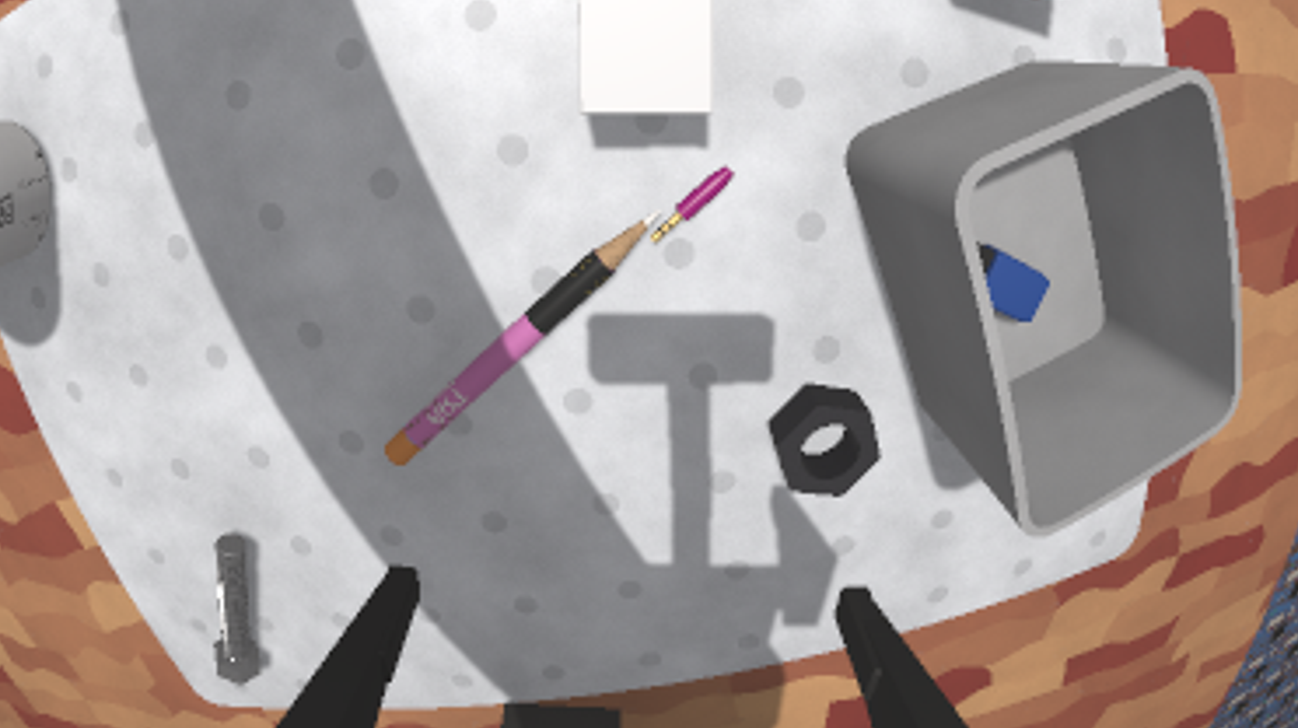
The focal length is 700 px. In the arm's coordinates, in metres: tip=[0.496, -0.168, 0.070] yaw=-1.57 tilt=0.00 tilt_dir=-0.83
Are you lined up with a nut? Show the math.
Nut: at (837, 456)
Spot straight below the gripper: (625, 367)
Gap right in the picture ≈ 0.089 m
Gap up in the picture ≈ -0.031 m
Picture right, in the arm's axes = (cos(yaw), sin(yaw)) = (cos(-1.57), sin(-1.57)) = (0.001, -1.000)
Picture up, in the arm's axes = (-sin(yaw), cos(yaw)) = (1.000, 0.001)
Move = gap right * picture right + gap up * picture up = 0.089 * (0.001, -1.000) + (-0.031) * (1.000, 0.001) = (-0.031, -0.089) m
Target = tip + move = (0.496, -0.168) + (-0.031, -0.089) = (0.465, -0.257) m
Distance to move = sqrt((-0.031)^2 + (-0.089)^2) = 0.094 m
Lined up (within 0.02 m)? 0.094 >= 0.02, so no
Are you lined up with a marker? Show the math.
Marker: at (516, 344)
Spot straight below the gripper: (625, 367)
Gap right in the picture ≈ -0.041 m
Gap up in the picture ≈ 0.011 m
Picture right, in the arm's axes = (cos(yaw), sin(yaw)) = (cos(-1.57), sin(-1.57)) = (0.001, -1.000)
Picture up, in the arm's axes = (-sin(yaw), cos(yaw)) = (1.000, 0.001)
Move = gap right * picture right + gap up * picture up = -0.041 * (0.001, -1.000) + 0.011 * (1.000, 0.001) = (0.011, 0.041) m
Target = tip + move = (0.496, -0.168) + (0.011, 0.041) = (0.507, -0.127) m
Distance to move = sqrt(0.011^2 + 0.041^2) = 0.042 m
Lined up (within 0.02 m)? 0.042 >= 0.02, so no
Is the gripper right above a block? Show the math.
Block: at (645, 47)
Spot straight below the gripper: (625, 367)
Gap right in the picture ≈ -0.003 m
Gap up in the picture ≈ 0.117 m
Picture right, in the arm's axes = (cos(yaw), sin(yaw)) = (cos(-1.57), sin(-1.57)) = (0.001, -1.000)
Picture up, in the arm's axes = (-sin(yaw), cos(yaw)) = (1.000, 0.001)
Move = gap right * picture right + gap up * picture up = -0.003 * (0.001, -1.000) + 0.117 * (1.000, 0.001) = (0.117, 0.003) m
Target = tip + move = (0.496, -0.168) + (0.117, 0.003) = (0.613, -0.165) m
Distance to move = sqrt(0.117^2 + 0.003^2) = 0.117 m
Lined up (within 0.02 m)? 0.117 >= 0.02, so no
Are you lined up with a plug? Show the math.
Plug: at (694, 201)
Spot straight below the gripper: (625, 367)
Gap right in the picture ≈ 0.019 m
Gap up in the picture ≈ 0.067 m
Picture right, in the arm's axes = (cos(yaw), sin(yaw)) = (cos(-1.57), sin(-1.57)) = (0.001, -1.000)
Picture up, in the arm's axes = (-sin(yaw), cos(yaw)) = (1.000, 0.001)
Move = gap right * picture right + gap up * picture up = 0.019 * (0.001, -1.000) + 0.067 * (1.000, 0.001) = (0.067, -0.019) m
Target = tip + move = (0.496, -0.168) + (0.067, -0.019) = (0.563, -0.187) m
Distance to move = sqrt(0.067^2 + (-0.019)^2) = 0.070 m
Lined up (within 0.02 m)? 0.070 >= 0.02, so no
